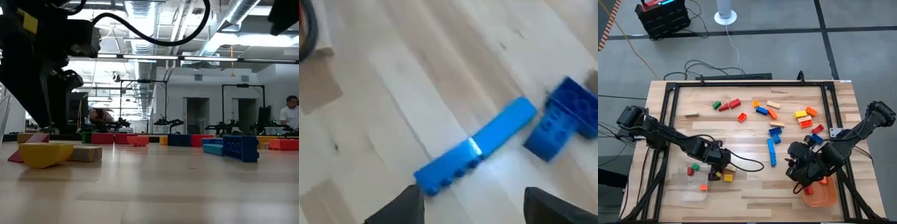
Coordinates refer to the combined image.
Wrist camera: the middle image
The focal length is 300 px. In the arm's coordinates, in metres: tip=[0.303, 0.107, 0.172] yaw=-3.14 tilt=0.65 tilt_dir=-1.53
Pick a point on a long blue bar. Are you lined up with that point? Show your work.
Long blue bar: at (477, 155)
Going straight down, the gripper lands at: (465, 220)
Error right in the picture ≈ 0.012 m
Error up in the picture ≈ 0.060 m
Picture right, in the arm's axes = (cos(yaw), sin(yaw)) = (cos(-3.14), sin(-3.14)) = (-1.000, -0.002)
Picture up, in the arm's axes = (-sin(yaw), cos(yaw)) = (0.002, -1.000)
Move = error right * picture right + error up * picture up = 0.012 * (-1.000, -0.002) + 0.060 * (0.002, -1.000) = (-0.012, -0.060) m
Target = tip + move = (0.303, 0.107) + (-0.012, -0.060) = (0.291, 0.047) m
Length of the move = sqrt((-0.012)^2 + (-0.060)^2) = 0.061 m
Lined up (within 0.02 m)? 0.061 >= 0.02, so no
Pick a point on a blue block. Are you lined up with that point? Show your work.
Blue block: at (571, 119)
Going straight down, the gripper lands at: (465, 220)
Error right in the picture ≈ 0.106 m
Error up in the picture ≈ 0.097 m
Picture right, in the arm's axes = (cos(yaw), sin(yaw)) = (cos(-3.14), sin(-3.14)) = (-1.000, -0.002)
Picture up, in the arm's axes = (-sin(yaw), cos(yaw)) = (0.002, -1.000)
Move = error right * picture right + error up * picture up = 0.106 * (-1.000, -0.002) + 0.097 * (0.002, -1.000) = (-0.106, -0.097) m
Target = tip + move = (0.303, 0.107) + (-0.106, -0.097) = (0.197, 0.010) m
Length of the move = sqrt((-0.106)^2 + (-0.097)^2) = 0.144 m
Lined up (within 0.02 m)? 0.144 >= 0.02, so no
